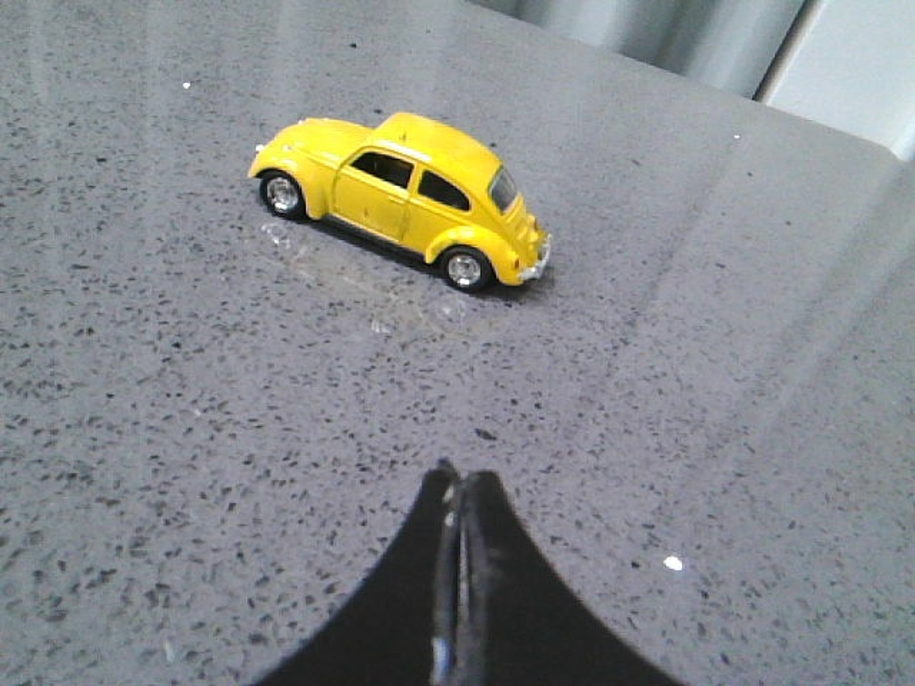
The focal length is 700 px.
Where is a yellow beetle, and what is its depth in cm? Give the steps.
Pixel: (411, 182)
Edge pixels: (278, 135), (549, 246)
Span in pixels = sqrt((549 - 278)^2 + (246 - 135)^2) = 293 px
True span: about 10.6 cm
Distance = focal length * true span / span in pixels = 700 * 10.6 / 293 = 25.3 cm
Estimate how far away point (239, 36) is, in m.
0.377
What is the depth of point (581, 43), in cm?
59.1
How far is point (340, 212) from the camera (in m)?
0.249
